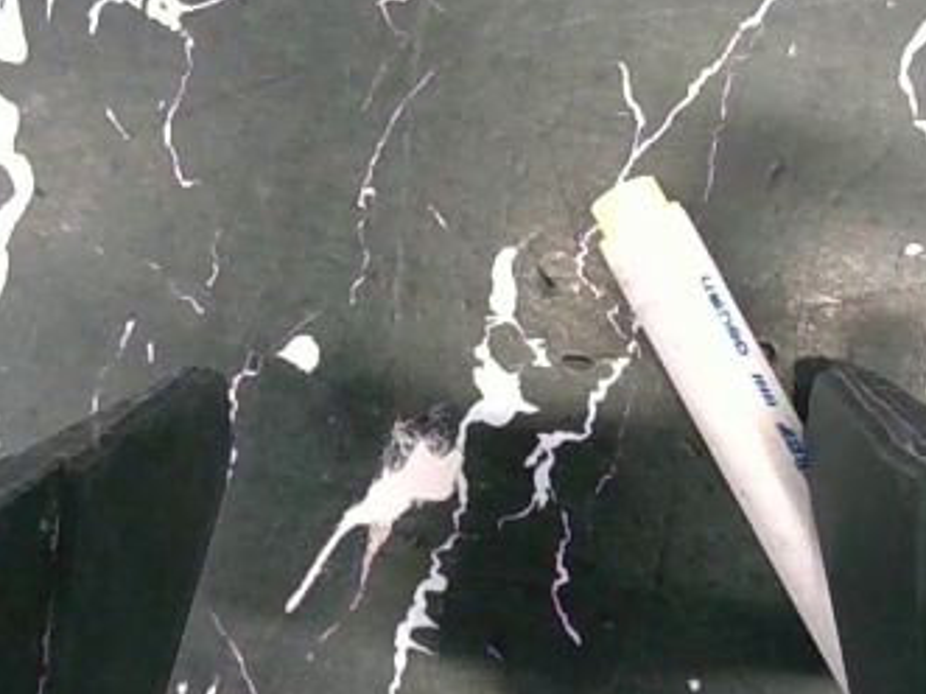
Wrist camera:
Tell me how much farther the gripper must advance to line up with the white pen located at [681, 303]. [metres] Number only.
0.008
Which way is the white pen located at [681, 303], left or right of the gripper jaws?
right
